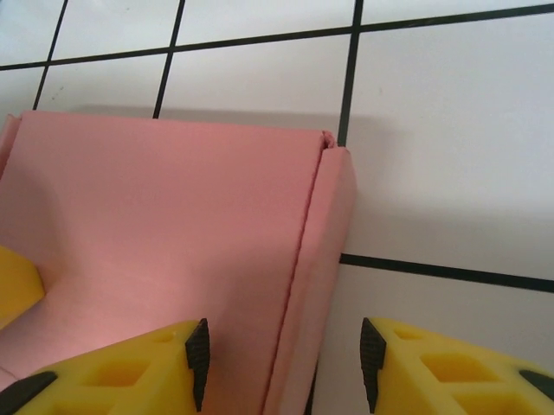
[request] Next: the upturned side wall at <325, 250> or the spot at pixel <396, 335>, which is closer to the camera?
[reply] the spot at pixel <396, 335>
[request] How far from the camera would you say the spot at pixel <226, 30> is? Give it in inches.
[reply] about 6.9 in
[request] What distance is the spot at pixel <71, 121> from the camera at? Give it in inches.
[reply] about 5.6 in
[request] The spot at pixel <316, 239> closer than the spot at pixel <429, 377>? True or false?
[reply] false
